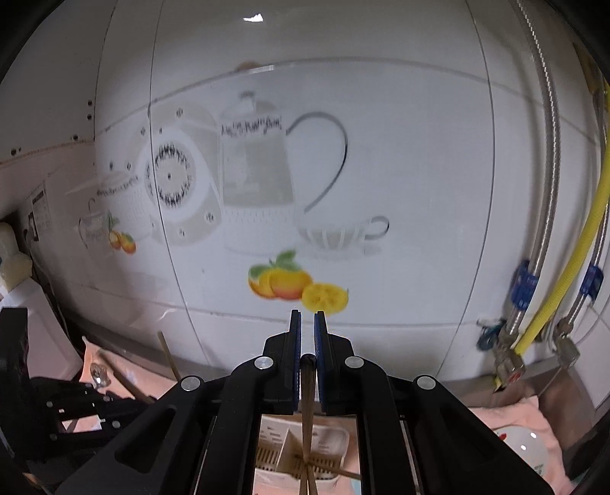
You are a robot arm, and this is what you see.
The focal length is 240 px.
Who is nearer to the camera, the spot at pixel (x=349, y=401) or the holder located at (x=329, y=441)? spot at pixel (x=349, y=401)
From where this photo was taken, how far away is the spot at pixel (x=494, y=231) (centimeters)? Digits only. 16.5
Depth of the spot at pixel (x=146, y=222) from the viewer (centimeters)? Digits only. 22.5
